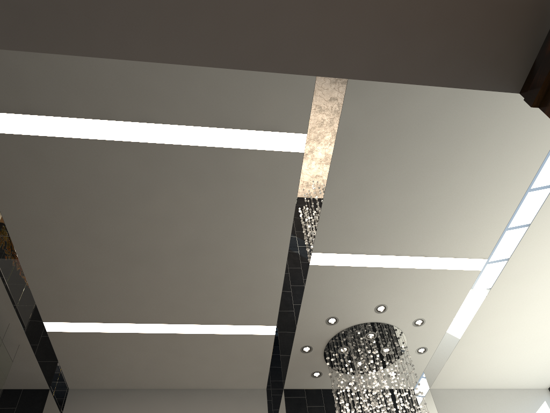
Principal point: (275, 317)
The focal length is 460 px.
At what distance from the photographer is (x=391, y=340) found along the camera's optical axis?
6.91 m

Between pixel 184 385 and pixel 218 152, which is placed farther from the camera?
pixel 184 385

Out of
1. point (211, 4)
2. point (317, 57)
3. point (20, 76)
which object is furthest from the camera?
point (20, 76)

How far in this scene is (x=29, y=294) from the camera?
5.93m

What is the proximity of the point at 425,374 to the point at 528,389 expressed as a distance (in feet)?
7.13

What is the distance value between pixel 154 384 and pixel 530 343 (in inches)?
242

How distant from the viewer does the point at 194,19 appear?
44.1 inches

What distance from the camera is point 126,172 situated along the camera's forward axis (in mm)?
4791

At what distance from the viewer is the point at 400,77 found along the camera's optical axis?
1.25m

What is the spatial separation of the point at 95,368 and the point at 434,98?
5.83 metres

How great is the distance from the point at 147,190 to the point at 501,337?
18.7ft

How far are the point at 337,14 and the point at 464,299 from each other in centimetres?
603

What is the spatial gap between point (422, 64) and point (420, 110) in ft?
12.2

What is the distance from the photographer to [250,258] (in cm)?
576

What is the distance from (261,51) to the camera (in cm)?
118

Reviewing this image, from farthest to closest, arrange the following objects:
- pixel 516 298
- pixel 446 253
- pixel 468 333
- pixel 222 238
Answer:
pixel 468 333, pixel 516 298, pixel 446 253, pixel 222 238

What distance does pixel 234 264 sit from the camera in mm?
5802

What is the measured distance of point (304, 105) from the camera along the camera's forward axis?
441cm

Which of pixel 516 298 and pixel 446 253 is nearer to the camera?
pixel 446 253

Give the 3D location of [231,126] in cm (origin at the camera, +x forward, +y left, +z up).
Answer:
(451, 42, 186)

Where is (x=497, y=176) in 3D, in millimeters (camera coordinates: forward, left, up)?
(5135, -2463, 1564)

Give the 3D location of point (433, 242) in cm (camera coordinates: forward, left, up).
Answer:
(577, -197, 94)

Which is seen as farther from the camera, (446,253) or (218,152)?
(446,253)
